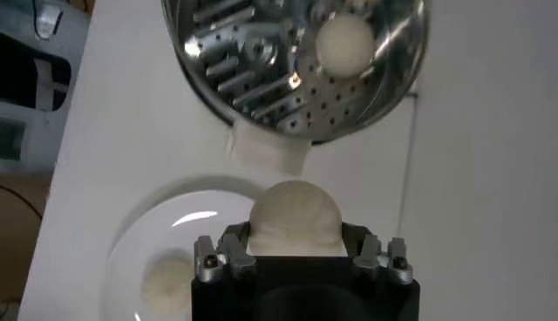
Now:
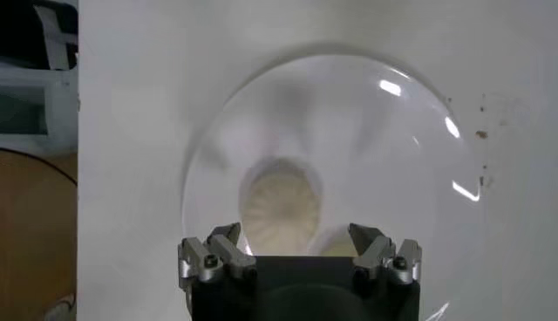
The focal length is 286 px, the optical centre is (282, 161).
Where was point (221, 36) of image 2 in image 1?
[155, 163]
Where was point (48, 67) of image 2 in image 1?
[34, 107]
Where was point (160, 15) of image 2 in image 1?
[118, 145]
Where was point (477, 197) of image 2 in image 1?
hidden
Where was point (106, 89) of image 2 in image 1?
[71, 188]
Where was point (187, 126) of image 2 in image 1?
[120, 218]
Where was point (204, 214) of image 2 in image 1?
[118, 280]
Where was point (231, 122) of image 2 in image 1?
[147, 224]
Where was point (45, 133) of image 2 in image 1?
[17, 158]
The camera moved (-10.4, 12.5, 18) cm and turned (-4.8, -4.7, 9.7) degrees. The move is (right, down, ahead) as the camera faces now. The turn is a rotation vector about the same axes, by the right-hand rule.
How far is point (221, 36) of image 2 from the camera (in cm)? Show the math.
Match in image 1: (155, 163)
Lens distortion: small
Corrected for the turn = (155, 163) rotated by (4.8, 4.7, -9.7) degrees = (182, 158)
Disparity in y = 158 − 36 = 122 px
Pixels from centre = 158 − 161 = -3 px
Depth = (focal length × move down − pixels from centre × move ahead) ÷ disparity = (286 × 12.5 − (-3) × 18) ÷ 122 = (3575 − (-54)) ÷ 122 = 3629 ÷ 122 = 29.7 cm
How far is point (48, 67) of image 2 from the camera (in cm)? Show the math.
Match in image 1: (34, 107)
Lens distortion: small
Corrected for the turn = (34, 107) rotated by (4.8, 4.7, -9.7) degrees = (63, 125)
Disparity in y = 125 − 67 = 58 px
Pixels from centre = 125 − 161 = -36 px
Depth = (focal length × move down − pixels from centre × move ahead) ÷ disparity = (286 × 12.5 − (-36) × 18) ÷ 58 = (3575 − (-648)) ÷ 58 = 4223 ÷ 58 = 72.8 cm
